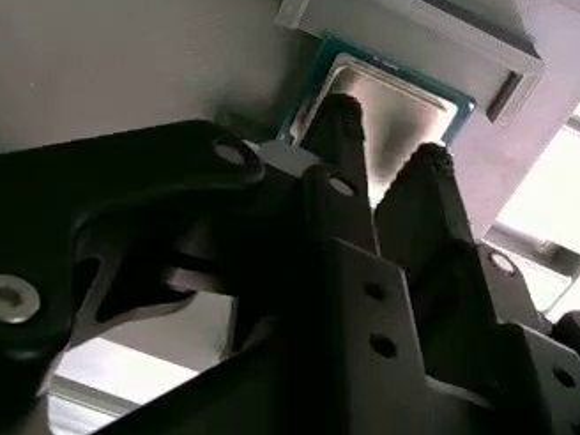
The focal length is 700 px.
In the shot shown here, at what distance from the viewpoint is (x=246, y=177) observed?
0.355ft

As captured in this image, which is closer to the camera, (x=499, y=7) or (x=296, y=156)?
(x=296, y=156)

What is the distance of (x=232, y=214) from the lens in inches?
4.21

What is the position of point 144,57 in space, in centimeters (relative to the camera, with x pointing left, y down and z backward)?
(3.4, -3.8, -16.7)

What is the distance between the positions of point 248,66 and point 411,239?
2.36 inches

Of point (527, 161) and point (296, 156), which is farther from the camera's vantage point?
point (527, 161)

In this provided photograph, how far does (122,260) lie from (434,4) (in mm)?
87

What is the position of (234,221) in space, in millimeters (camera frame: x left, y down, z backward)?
(8, 1, -107)

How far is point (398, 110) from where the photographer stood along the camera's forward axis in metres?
0.156

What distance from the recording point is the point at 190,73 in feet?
0.551

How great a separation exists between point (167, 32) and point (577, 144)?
0.107 metres

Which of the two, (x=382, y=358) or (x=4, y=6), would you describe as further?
(x=4, y=6)

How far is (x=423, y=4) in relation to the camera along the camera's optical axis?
145 mm

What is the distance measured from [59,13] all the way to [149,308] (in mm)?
88

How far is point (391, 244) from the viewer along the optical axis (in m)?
0.144

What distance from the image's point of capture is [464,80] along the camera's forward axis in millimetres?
154

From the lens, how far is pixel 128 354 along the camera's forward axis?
22.9 cm

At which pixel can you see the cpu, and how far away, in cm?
(388,98), 15.4 cm
